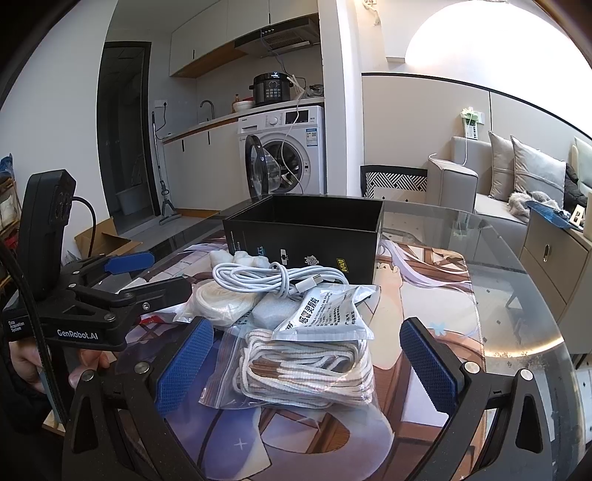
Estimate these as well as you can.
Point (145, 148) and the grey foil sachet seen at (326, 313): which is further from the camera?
point (145, 148)
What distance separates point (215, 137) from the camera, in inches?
approximately 61.5 in
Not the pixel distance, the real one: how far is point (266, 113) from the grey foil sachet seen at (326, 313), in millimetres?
approximately 1439 mm
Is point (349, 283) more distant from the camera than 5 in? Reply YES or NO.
YES
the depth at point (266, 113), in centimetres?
approximately 121.5 cm
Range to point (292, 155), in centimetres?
approximately 129.8 cm
